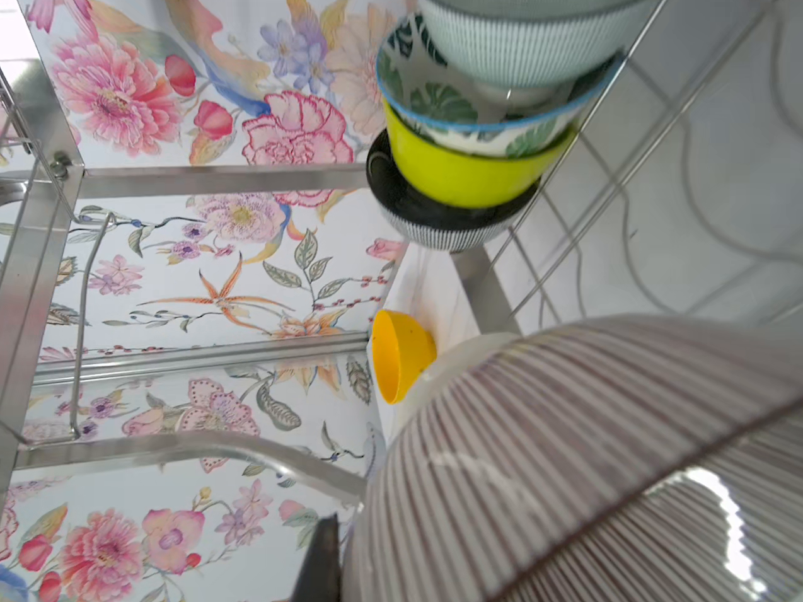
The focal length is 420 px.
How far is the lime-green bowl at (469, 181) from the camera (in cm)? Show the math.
True size ≈ 8.6 cm
Opposite edges: (391, 151), (543, 171)
Size in the image = sqrt((543 - 391)^2 + (171 - 151)^2) = 153 px
Depth = focal length * true size / size in the image = 420 * 8.6 / 153 = 23.6 cm
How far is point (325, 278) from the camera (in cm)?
71.7
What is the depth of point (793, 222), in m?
0.14
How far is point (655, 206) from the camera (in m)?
0.19
